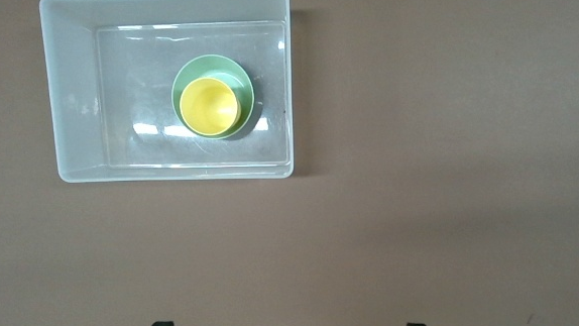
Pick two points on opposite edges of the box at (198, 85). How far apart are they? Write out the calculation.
True span ~ 32.8 cm
Edges: (48, 91), (291, 82)
Span in pixels = sqrt((291 - 48)**2 + (91 - 82)**2) = 243 px
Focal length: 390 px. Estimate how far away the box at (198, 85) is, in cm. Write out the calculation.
Distance = focal length * true span / span in pixels = 390 * 32.8 / 243 = 52.6 cm
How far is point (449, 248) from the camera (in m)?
0.62
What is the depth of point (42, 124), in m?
0.61
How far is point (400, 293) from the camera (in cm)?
63.6
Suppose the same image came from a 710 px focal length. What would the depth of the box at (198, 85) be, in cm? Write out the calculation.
Distance = focal length * true span / span in pixels = 710 * 32.8 / 243 = 95.8 cm
